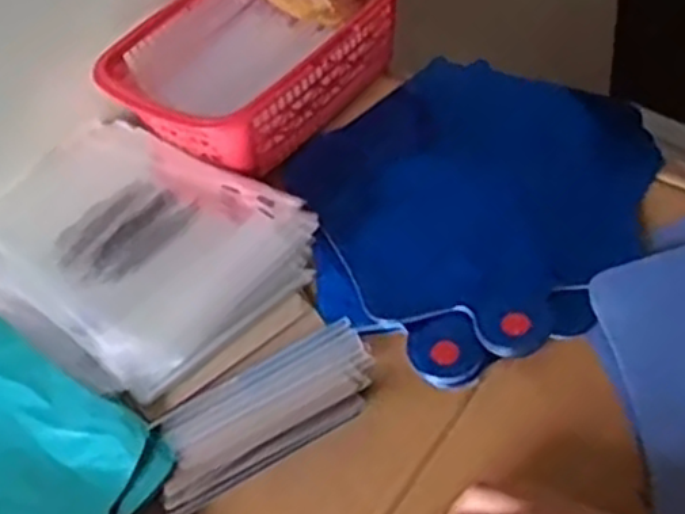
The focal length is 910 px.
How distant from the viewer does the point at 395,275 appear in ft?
1.832

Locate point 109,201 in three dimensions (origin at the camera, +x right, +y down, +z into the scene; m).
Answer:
(-0.159, -0.038, 0.627)

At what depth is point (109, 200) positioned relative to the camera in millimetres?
630

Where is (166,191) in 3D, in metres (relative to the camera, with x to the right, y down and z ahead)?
(-0.117, -0.044, 0.611)

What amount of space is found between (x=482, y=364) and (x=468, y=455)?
51 millimetres

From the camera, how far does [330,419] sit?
1.615 feet

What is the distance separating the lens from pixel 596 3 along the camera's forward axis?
152.6cm

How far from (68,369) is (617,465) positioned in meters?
0.315

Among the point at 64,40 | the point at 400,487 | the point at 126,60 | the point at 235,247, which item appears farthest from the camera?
the point at 64,40

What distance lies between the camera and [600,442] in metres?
0.475

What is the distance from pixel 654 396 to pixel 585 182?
15.9 centimetres

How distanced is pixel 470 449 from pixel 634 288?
0.134 metres

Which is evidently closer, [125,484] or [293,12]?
[125,484]

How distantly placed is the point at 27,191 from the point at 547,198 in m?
0.360

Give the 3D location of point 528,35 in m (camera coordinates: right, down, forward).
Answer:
(0.336, -0.399, 1.613)

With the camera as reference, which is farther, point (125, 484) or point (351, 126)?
point (351, 126)

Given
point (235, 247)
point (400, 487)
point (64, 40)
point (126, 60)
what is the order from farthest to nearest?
point (64, 40) → point (126, 60) → point (235, 247) → point (400, 487)

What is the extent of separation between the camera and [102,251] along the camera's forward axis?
1.916 feet

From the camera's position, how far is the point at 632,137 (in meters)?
0.603

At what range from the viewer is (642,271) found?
0.524 metres

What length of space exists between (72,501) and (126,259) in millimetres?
153

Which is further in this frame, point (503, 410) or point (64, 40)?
point (64, 40)

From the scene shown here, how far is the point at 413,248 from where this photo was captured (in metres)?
0.574
